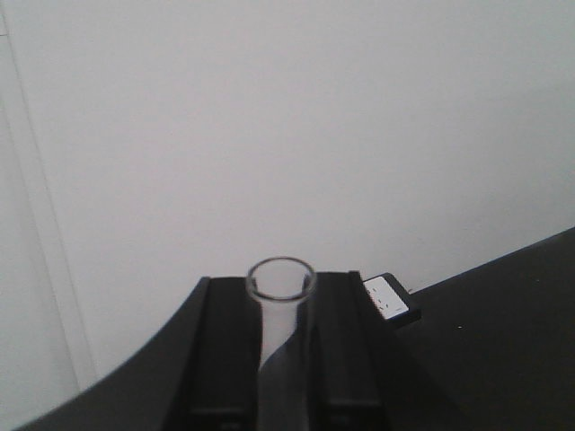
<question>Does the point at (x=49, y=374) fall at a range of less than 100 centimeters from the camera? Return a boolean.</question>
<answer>true</answer>
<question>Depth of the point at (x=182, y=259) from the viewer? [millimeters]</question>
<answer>Depth: 714 millimeters.</answer>
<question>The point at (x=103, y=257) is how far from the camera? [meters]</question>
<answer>It's about 0.658 meters away.</answer>
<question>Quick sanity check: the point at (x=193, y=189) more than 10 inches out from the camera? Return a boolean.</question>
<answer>true</answer>
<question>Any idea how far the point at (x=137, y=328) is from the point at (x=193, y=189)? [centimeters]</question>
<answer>Around 23.4 centimeters.</answer>
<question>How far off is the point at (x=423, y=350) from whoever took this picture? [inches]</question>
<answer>Roughly 29.7 inches from the viewpoint.</answer>
